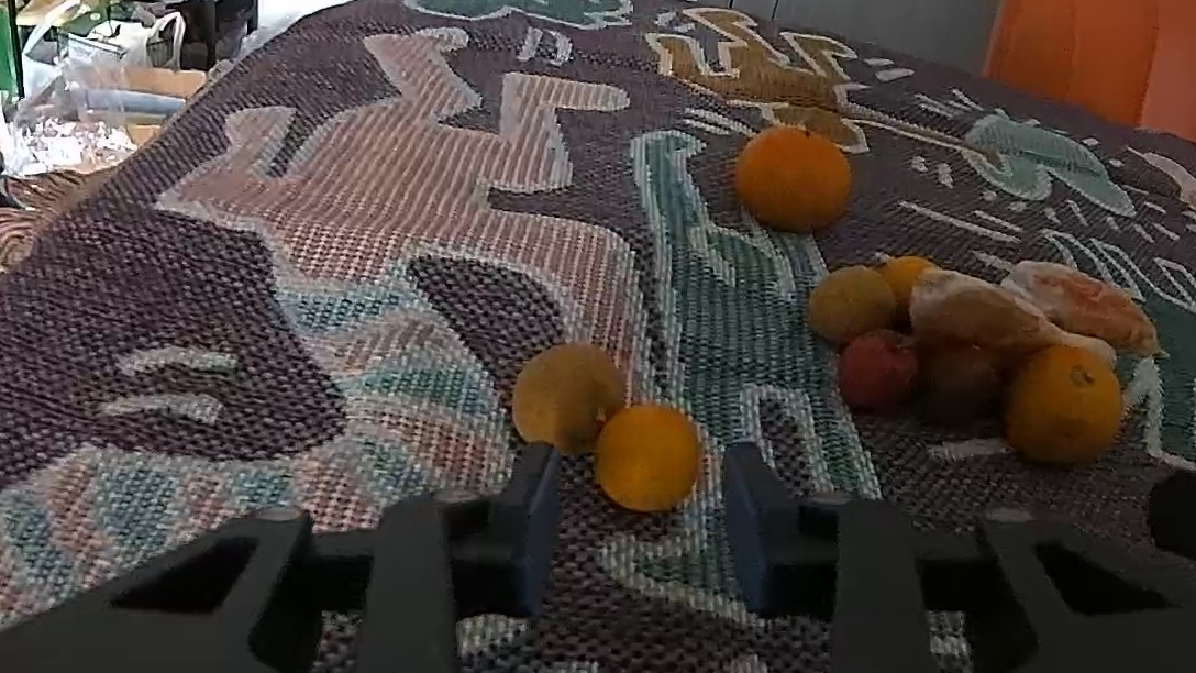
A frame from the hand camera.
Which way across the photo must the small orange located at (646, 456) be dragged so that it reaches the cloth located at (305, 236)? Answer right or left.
Left.
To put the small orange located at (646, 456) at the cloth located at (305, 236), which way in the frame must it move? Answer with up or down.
Up.
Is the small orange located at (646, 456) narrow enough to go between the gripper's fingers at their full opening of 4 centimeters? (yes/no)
Yes.
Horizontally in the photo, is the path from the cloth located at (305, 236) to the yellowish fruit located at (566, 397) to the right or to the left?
Right.
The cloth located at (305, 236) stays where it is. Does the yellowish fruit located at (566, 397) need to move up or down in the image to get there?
Up.
